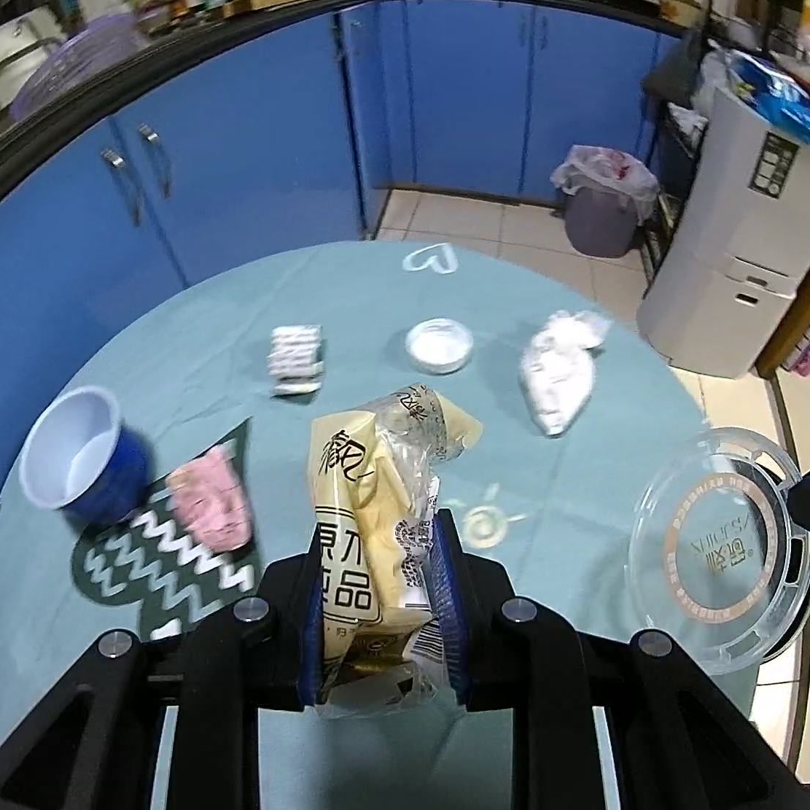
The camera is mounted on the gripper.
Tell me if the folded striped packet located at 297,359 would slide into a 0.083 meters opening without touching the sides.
Yep

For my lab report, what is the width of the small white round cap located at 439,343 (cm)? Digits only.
4.5

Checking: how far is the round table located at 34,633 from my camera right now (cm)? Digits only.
21.0

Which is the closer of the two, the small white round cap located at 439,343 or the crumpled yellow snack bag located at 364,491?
crumpled yellow snack bag

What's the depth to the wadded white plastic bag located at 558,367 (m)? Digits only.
0.262

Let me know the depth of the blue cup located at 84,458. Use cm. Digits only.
27.1

